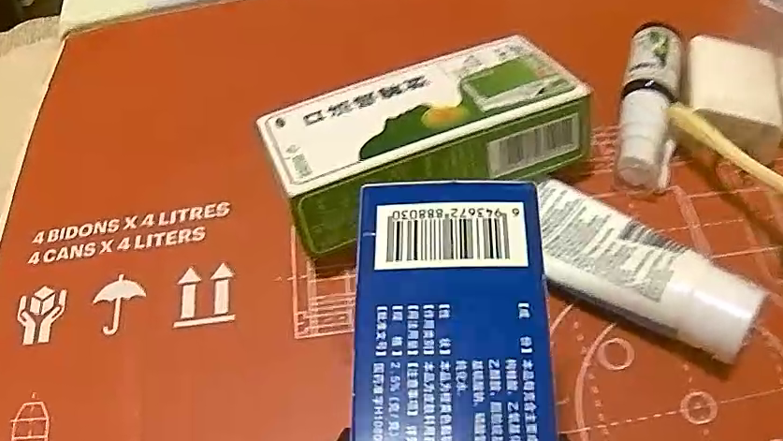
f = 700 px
If a depth image from this camera shows near things brighter, would the small white spray bottle @ (x=647, y=108) appear brighter than the barcode?
no
Trimming a strip off just one side edge, which side, right or left, would you crop to cut out the flat cap @ (x=718, y=310) but keep the barcode?
right
To slide the barcode until it touches the flat cap @ (x=718, y=310), which way, right or left, must the barcode be pushed as seen in the image?
right
